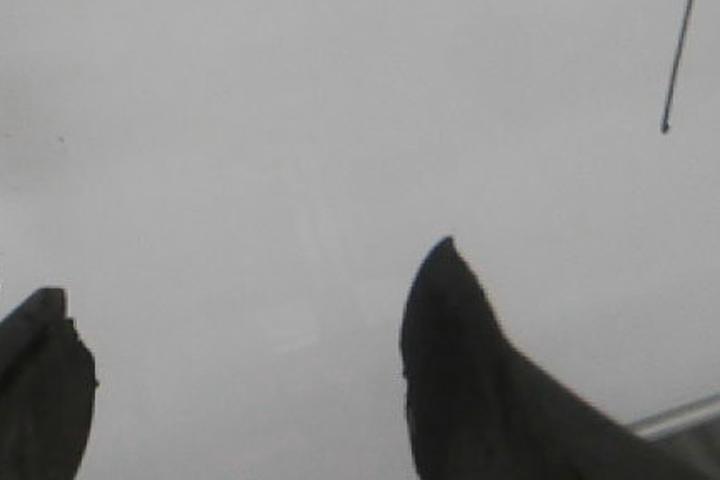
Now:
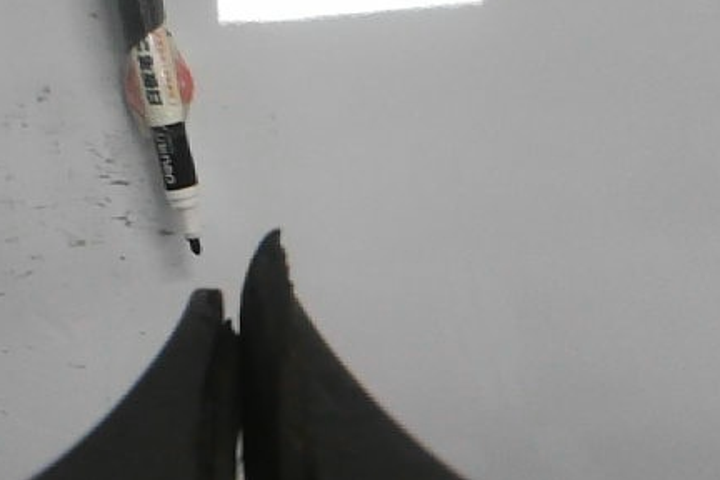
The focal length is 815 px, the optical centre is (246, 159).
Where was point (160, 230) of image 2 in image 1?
out of view
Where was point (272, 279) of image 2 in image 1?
on the gripper
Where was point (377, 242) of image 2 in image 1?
[177, 245]
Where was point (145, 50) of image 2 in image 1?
out of view
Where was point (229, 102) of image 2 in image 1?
[9, 132]
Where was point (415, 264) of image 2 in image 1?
[215, 258]
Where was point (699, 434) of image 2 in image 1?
hidden
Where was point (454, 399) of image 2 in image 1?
[261, 368]
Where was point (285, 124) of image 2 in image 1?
[72, 146]
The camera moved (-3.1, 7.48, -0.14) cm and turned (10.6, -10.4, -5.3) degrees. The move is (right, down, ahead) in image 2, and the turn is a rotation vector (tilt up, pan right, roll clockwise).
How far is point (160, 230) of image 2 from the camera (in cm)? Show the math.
Match in image 1: out of view, so can't triangulate
Depth by eye ≈ 37.2 cm
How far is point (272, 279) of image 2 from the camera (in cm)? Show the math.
Match in image 1: it moves with the camera, so can't triangulate
Depth by eye ≈ 11.5 cm
